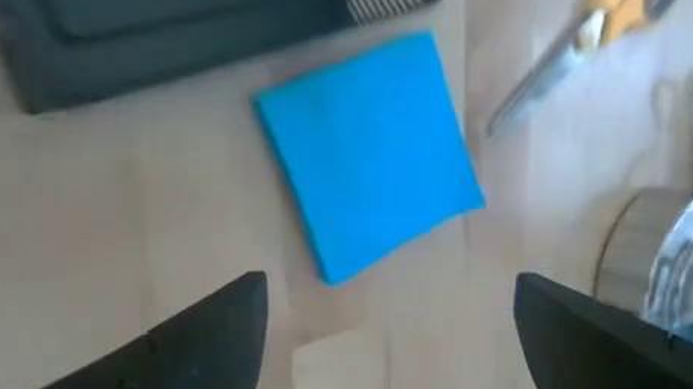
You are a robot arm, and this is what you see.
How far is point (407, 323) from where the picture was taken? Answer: 22.0 centimeters
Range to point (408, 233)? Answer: 19.8 centimeters
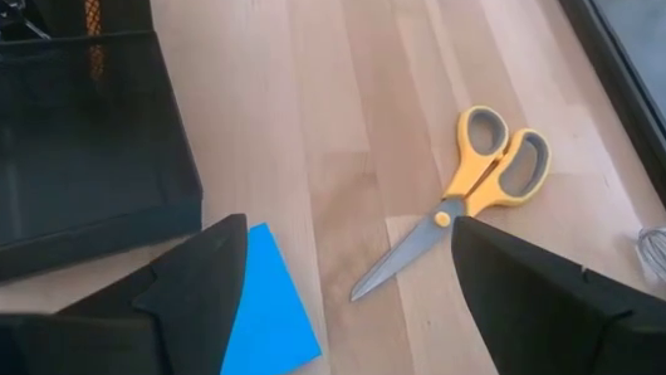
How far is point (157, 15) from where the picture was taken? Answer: 28.3 centimeters
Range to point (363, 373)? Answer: 22.0 centimeters
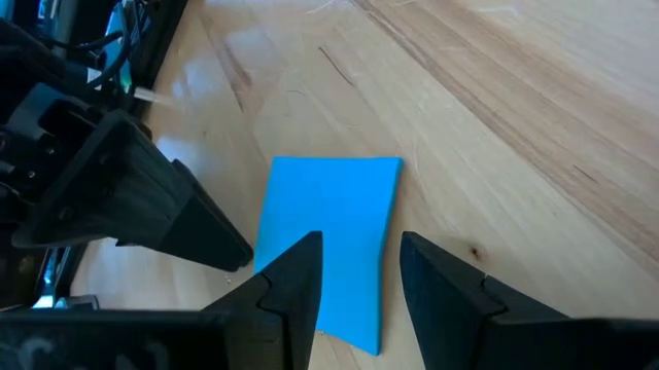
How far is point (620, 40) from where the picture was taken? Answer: 8.1 centimeters
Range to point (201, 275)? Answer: 22.8 centimeters
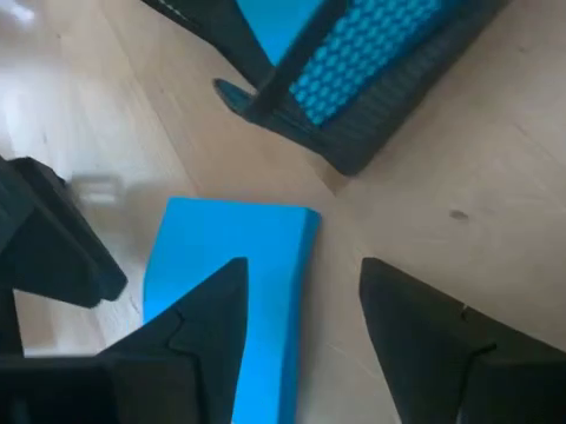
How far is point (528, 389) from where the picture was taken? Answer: 4.5 centimeters
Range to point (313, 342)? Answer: 11.9 centimeters
